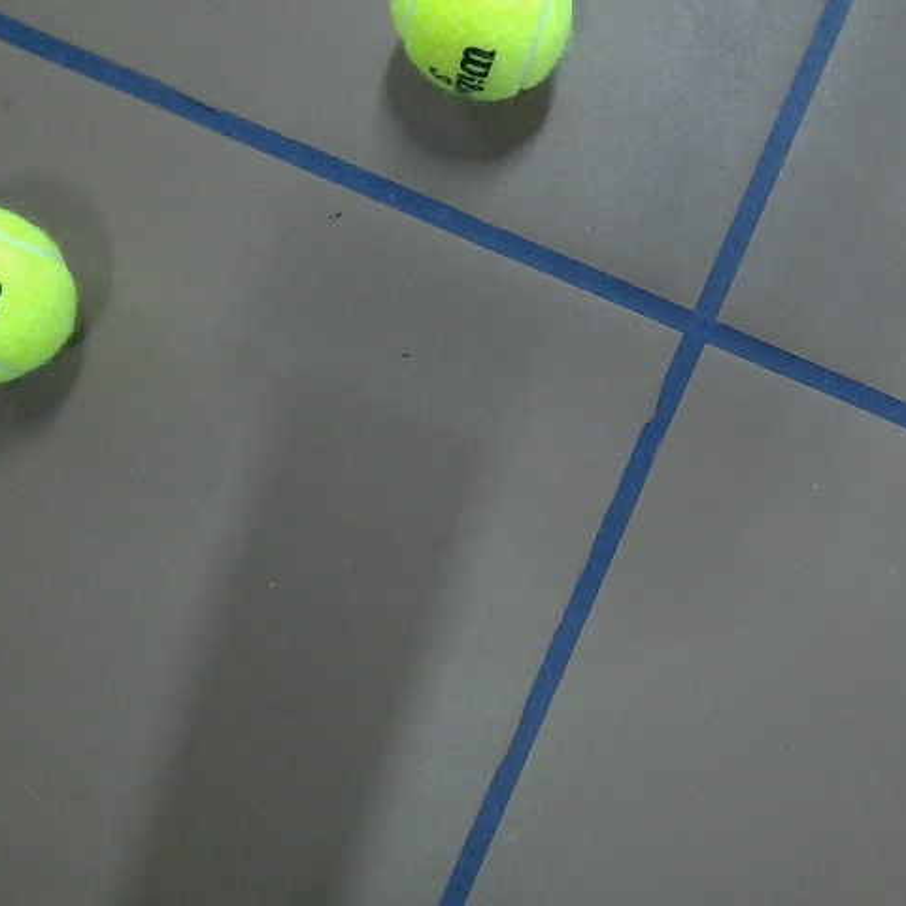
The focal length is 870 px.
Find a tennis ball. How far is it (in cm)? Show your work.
Pixel: (480, 48)
Opposite edges: (406, 50), (563, 50)
Apparent span = 563 - 406 = 157 px
Physical span ≈ 5.9 cm
Depth = focal length · physical span / apparent span = 870 · 5.9 / 157 = 32.7 cm
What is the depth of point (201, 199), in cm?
36.5
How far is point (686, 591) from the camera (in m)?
0.373
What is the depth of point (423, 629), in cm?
37.0
